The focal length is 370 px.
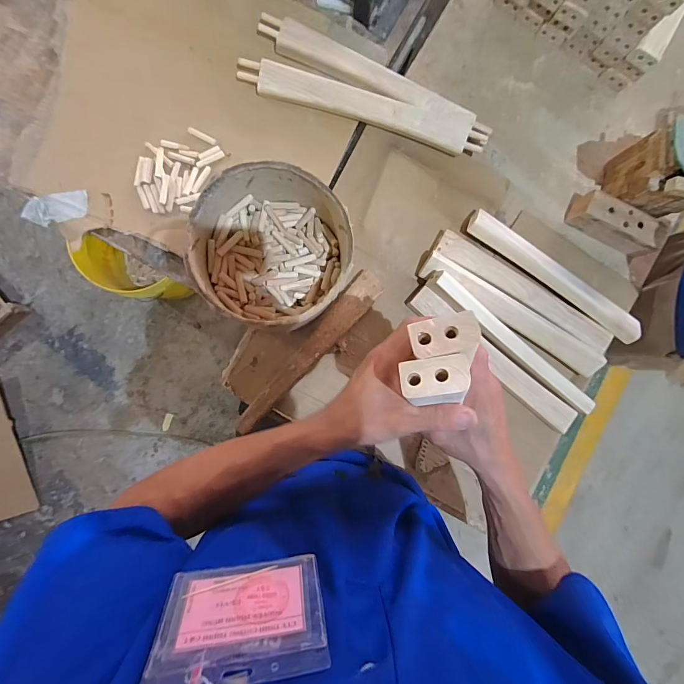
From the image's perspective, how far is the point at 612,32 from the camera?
24.70 inches

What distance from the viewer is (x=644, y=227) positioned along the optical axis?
2.121 ft

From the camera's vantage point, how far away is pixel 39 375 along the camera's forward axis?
1338mm

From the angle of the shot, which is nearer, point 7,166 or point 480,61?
point 7,166

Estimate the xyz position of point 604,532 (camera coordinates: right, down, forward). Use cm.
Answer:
(104.3, 75.7, 148.3)

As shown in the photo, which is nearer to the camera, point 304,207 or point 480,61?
point 304,207

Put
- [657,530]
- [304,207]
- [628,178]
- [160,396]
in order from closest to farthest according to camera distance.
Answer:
[304,207] < [628,178] < [160,396] < [657,530]

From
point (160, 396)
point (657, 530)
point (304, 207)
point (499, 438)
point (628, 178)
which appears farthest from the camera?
point (657, 530)

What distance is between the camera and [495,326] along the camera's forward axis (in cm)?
63.9

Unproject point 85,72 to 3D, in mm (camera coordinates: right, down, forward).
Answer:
(-420, -442, 612)

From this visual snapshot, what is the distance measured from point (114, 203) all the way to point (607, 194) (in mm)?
853

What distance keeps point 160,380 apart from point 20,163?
891 millimetres

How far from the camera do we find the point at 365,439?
1.084 ft

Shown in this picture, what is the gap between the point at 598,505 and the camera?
1.481m

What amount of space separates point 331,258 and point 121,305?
1.084 meters

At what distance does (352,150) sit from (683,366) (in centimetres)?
69.2

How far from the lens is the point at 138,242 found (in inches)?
25.01

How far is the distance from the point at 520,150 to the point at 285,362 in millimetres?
585

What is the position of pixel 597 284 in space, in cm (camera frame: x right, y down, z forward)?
(48.0, -10.8, 70.3)

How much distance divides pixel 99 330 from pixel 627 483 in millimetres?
2070

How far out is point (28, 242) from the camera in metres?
1.290

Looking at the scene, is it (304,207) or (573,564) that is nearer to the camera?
(304,207)

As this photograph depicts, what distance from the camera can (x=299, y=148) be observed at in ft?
2.158
